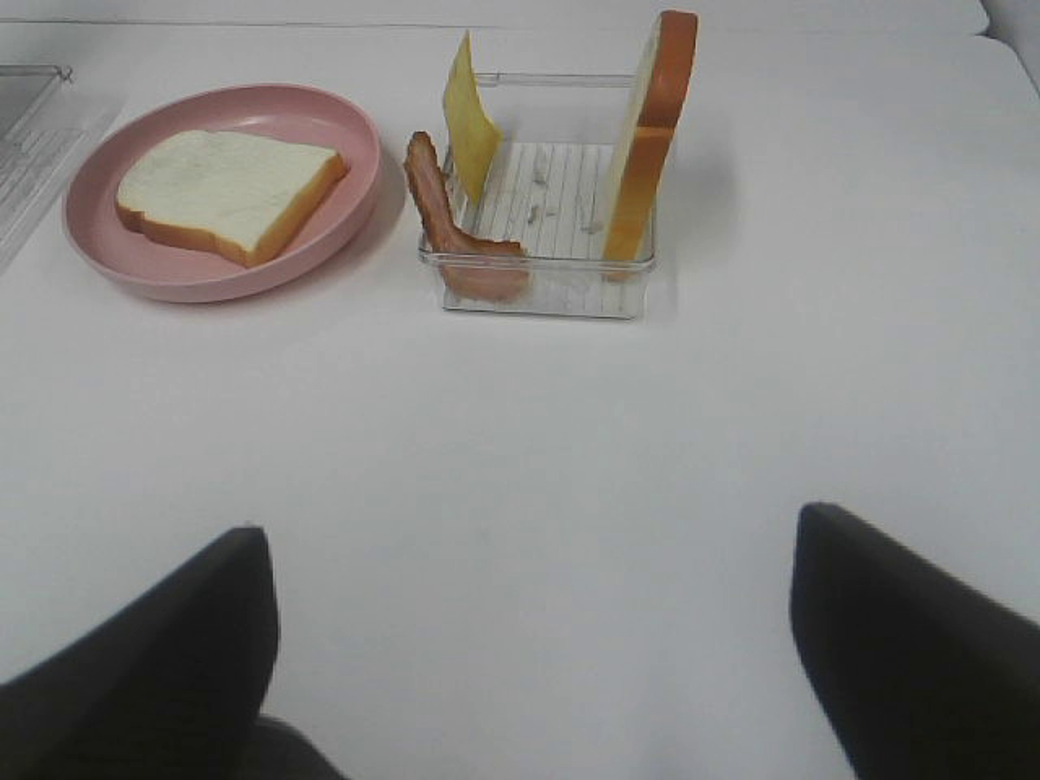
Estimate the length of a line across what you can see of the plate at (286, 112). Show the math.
True size ≈ 19.9 cm
Opposite edges: (65, 226), (378, 163)
Size in pixels = √((378 - 65)² + (226 - 163)²) = 319 px
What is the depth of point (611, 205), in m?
0.476
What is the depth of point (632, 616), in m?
0.362
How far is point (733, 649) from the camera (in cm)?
35.1
